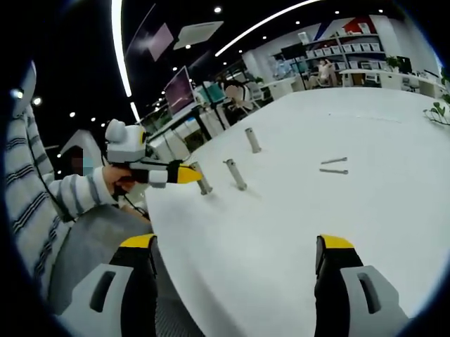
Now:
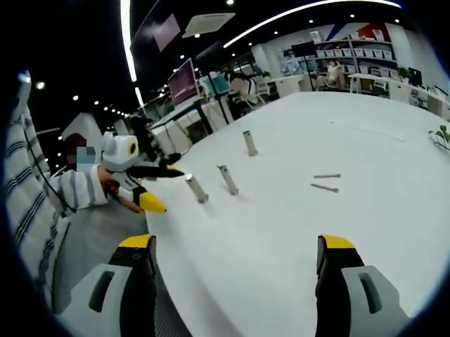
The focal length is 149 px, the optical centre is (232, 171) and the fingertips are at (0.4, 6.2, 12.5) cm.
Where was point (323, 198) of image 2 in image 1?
[331, 183]
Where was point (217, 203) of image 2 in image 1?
[225, 199]
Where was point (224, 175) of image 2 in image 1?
[231, 169]
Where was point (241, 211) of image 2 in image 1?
[249, 206]
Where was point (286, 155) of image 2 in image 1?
[290, 147]
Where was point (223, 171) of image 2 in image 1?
[231, 165]
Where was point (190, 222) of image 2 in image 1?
[198, 220]
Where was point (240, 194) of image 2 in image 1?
[248, 188]
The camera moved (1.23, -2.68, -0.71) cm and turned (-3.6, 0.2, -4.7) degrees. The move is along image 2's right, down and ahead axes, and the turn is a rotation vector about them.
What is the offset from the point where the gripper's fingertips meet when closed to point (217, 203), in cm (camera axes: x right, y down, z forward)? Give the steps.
Match in image 1: (225, 199)
Lens distortion: small
Without the rotation = (225, 199) rotated by (3.6, -0.2, 4.7) degrees = (223, 189)
Parallax in y = 189 − 203 = -14 px
Pixels from centre = 189 − 171 = 18 px
Depth = (focal length × move down − pixels from centre × move ahead) ÷ parallax = (149 × (-2.68) − 18 × (-0.71)) ÷ (-14) = (-399.32 − (-12.78)) ÷ (-14) = -386.54 ÷ (-14) = 27.6 cm
Right of the camera = (x − centre x) × depth ÷ focal length = (217 − 232) × 27.6 ÷ 149 = -2.8 cm
Down from the camera = (y − centre y) × depth ÷ focal length = (203 − 171) × 27.6 ÷ 149 = 5.9 cm
From the fingertips = (right, down, depth) − fingertips = (-2.8, 5.9, 27.6) − (0.4, 6.2, 12.5) = (-3.2, -0.3, 15.1) cm
Between the fingers? no
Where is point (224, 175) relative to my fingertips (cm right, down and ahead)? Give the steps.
Match in image 1: (231, 169)
Lens distortion: small
Without the rotation = (231, 169) rotated by (3.6, -0.2, 4.7) degrees = (231, 160)
Parallax in y = 160 − 175 = -15 px
Pixels from centre = 160 − 171 = -11 px
Depth = (focal length × move down − pixels from centre × move ahead) ÷ parallax = (149 × (-2.68) − (-11) × (-0.71)) ÷ (-15) = (-399.32 − 7.81) ÷ (-15) = -407.13 ÷ (-15) = 27.1 cm
Right of the camera = (x − centre x) × depth ÷ focal length = (224 − 232) × 27.1 ÷ 149 = -1.5 cm
Down from the camera = (y − centre y) × depth ÷ focal length = (175 − 171) × 27.1 ÷ 149 = 0.7 cm
From the fingertips = (right, down, depth) − fingertips = (-1.5, 0.7, 27.1) − (0.4, 6.2, 12.5) = (-1.9, -5.5, 14.6) cm
Between the fingers? no
